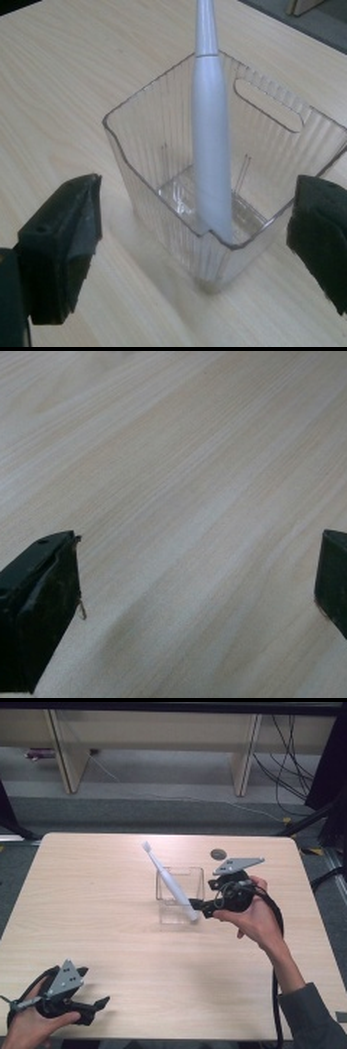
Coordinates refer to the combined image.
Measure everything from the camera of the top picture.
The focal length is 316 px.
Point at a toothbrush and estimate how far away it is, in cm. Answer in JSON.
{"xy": [210, 130], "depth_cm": 19.6}
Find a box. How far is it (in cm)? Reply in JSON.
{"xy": [268, 158], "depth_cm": 22.4}
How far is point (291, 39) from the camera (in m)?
0.409
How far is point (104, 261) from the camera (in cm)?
24.6
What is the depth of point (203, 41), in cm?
19.5
